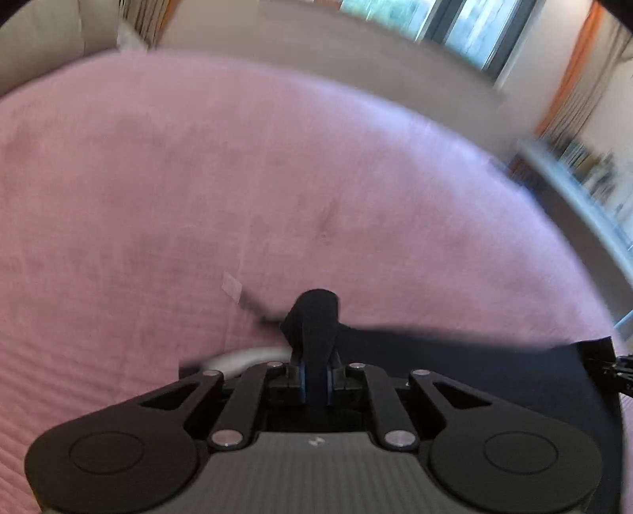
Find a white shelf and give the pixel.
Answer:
[581,193]

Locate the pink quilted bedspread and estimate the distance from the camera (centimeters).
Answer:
(237,178), 36.2 centimeters

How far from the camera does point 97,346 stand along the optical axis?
0.583 feet

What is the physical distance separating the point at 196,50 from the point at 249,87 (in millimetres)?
1149

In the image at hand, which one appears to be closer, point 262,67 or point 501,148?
point 262,67

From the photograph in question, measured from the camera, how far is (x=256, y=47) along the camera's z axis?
1.277 metres

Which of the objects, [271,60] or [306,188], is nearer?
[306,188]

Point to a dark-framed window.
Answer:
(442, 28)

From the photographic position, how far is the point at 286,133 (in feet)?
1.651

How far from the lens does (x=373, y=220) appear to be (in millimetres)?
394

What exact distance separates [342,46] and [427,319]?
1704 mm

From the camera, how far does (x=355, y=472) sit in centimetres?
5.2

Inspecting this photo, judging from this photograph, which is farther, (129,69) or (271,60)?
(271,60)

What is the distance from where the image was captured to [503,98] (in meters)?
1.419

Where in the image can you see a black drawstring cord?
[253,304]

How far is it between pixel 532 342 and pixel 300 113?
25.72 inches

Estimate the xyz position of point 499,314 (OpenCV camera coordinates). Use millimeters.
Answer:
(260, 41, 360)

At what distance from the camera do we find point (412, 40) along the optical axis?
1.239 m

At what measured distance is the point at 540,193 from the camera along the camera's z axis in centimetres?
176.0

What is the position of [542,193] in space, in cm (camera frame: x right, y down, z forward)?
(180.2, -72.2, 177.2)

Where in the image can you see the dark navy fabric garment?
(494, 379)

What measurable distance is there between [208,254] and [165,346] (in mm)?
101
